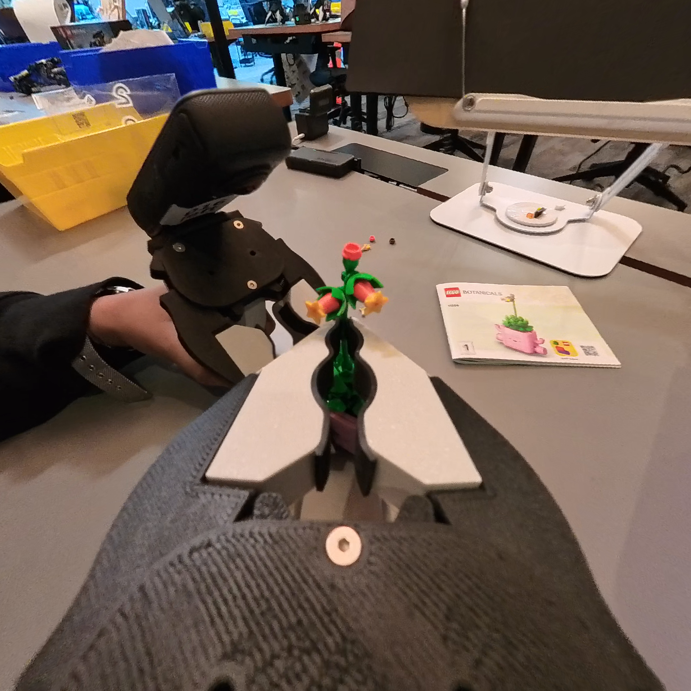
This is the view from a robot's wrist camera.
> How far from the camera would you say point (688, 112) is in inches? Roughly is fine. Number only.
8
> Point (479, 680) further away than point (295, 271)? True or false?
false
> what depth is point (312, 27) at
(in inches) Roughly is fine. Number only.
72
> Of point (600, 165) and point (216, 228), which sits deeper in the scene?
point (600, 165)
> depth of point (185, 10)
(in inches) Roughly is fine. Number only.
128
